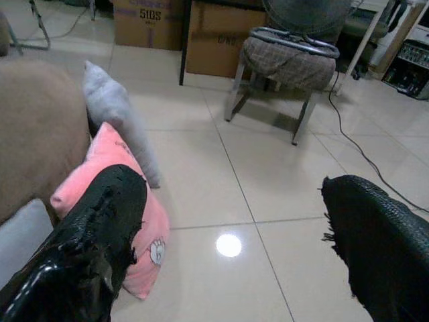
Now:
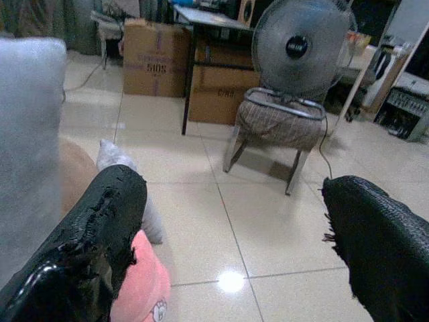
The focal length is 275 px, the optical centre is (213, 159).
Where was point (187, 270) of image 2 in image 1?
[187, 214]
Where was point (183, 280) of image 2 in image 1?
[183, 224]
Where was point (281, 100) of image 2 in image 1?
[289, 40]
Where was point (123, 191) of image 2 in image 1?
on the gripper
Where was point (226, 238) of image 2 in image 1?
[230, 184]
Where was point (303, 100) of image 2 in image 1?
[314, 40]
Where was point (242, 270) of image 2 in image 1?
[248, 215]
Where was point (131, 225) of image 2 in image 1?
on the gripper
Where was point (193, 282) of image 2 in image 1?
[194, 226]
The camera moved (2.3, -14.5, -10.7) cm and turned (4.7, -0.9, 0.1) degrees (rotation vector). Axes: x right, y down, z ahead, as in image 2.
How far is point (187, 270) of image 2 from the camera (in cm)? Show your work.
In image 1: (187, 214)
Lens distortion: small
With the camera's turn undone = (187, 214) rotated by (-4.7, 0.9, -0.1) degrees = (191, 238)
Disparity in y = 238 - 270 = -32 px
Pixels from centre = 238 - 159 = 79 px
Depth = (focal length * move down - pixels from centre * move ahead) / disparity = (275 * (-14.5) - 79 * (-10.7)) / (-32) = (-3987.5 - (-845.3)) / (-32) = -3142.2 / (-32) = 98.2 cm
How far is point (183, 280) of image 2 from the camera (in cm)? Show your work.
In image 1: (183, 224)
Lens distortion: small
With the camera's turn undone = (183, 224) rotated by (-4.7, 0.9, -0.1) degrees = (187, 248)
Disparity in y = 248 - 280 = -32 px
Pixels from centre = 248 - 159 = 89 px
Depth = (focal length * move down - pixels from centre * move ahead) / disparity = (275 * (-14.5) - 89 * (-10.7)) / (-32) = (-3987.5 - (-952.3)) / (-32) = -3035.2 / (-32) = 94.8 cm
